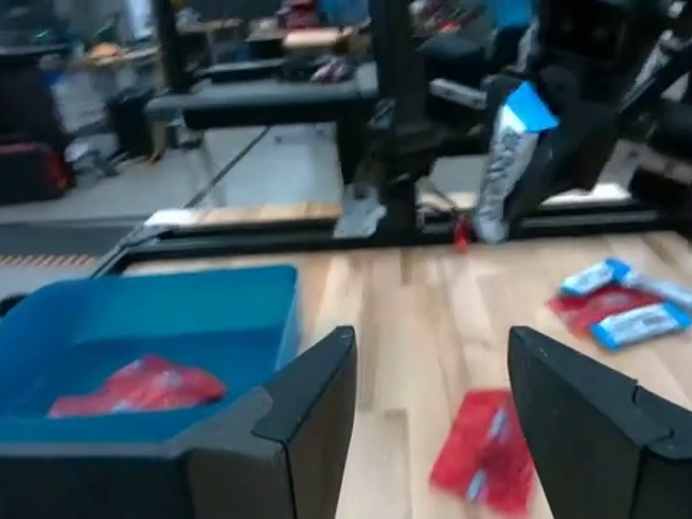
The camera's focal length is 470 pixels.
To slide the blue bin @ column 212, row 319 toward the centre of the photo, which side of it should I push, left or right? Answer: Left.
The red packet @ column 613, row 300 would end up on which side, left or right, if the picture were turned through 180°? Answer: Left.
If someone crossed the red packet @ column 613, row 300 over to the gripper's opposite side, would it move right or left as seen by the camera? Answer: Left.
